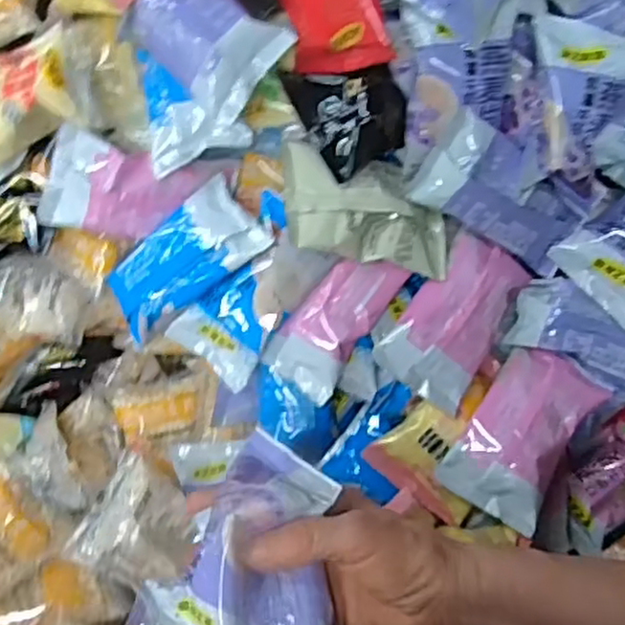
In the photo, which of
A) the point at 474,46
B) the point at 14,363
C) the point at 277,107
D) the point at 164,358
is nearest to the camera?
the point at 474,46

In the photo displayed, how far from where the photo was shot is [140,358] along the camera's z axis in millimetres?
597

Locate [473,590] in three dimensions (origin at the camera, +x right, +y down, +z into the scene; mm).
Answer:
(80, 138, 364)

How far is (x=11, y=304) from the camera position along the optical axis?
0.512 meters

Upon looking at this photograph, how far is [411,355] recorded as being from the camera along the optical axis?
45.1cm

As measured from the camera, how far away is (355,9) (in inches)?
15.37

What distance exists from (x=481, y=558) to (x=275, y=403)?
175 mm

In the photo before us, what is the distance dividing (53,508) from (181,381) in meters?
0.135

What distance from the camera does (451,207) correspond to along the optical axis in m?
0.444

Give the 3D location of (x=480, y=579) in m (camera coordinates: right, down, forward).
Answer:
(0.085, 0.133, 0.366)

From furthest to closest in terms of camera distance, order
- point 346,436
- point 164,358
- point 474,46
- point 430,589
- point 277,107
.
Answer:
point 164,358
point 346,436
point 277,107
point 474,46
point 430,589

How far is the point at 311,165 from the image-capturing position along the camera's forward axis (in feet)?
1.430

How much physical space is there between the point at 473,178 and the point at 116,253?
0.794 feet

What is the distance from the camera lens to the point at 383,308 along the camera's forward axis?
18.14 inches

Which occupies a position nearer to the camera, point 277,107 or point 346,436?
point 277,107

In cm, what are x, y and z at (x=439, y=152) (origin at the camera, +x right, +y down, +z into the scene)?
(7.8, -9.9, 43.2)

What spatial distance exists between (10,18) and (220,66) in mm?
147

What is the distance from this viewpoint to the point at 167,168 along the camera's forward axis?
437mm

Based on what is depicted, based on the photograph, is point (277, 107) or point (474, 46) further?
point (277, 107)

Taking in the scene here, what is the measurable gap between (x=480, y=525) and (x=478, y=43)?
30.6cm

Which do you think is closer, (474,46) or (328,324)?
(474,46)

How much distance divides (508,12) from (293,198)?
165 mm

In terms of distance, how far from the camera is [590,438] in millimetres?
490
